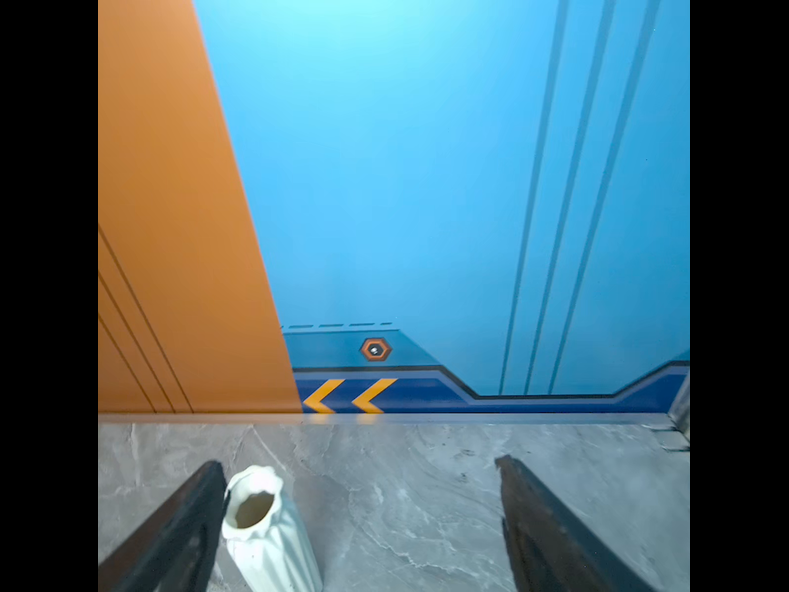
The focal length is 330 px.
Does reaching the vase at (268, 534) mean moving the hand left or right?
left
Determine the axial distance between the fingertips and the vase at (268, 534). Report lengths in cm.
approx. 8.8 cm
